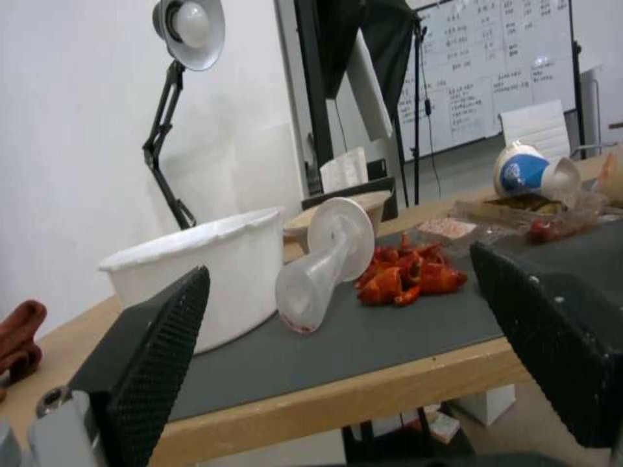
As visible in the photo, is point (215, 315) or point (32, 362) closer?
point (215, 315)

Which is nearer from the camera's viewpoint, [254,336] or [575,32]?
[254,336]

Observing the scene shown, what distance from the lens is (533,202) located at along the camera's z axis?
1.492ft

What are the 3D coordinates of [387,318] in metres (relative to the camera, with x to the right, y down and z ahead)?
(0.072, 0.057, 0.296)

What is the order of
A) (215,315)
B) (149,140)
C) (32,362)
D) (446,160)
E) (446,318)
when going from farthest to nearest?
(446,160) > (149,140) > (32,362) > (215,315) > (446,318)

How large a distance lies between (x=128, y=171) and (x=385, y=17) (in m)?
1.115

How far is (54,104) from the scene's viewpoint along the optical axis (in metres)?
0.837

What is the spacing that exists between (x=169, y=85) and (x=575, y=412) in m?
0.762

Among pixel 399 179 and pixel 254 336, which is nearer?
pixel 254 336

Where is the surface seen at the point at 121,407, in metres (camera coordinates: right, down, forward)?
(-0.041, 0.028, 0.068)

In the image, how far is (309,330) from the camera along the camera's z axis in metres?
0.310

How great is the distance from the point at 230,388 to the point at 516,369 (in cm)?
21.2

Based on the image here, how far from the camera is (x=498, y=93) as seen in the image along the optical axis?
2.603 meters

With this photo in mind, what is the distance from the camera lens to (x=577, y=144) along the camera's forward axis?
279.2 centimetres

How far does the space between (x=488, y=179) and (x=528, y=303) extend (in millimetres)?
3272

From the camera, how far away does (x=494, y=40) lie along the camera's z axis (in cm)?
255.2

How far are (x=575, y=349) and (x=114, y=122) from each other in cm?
100.1

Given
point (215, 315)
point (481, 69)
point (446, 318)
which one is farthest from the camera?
point (481, 69)

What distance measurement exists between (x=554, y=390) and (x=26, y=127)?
1154mm

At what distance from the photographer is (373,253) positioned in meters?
0.425

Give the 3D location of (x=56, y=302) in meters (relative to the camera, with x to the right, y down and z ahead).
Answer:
(-0.729, 0.140, 0.895)

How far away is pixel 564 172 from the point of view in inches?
18.45

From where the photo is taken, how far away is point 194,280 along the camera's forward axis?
104 millimetres
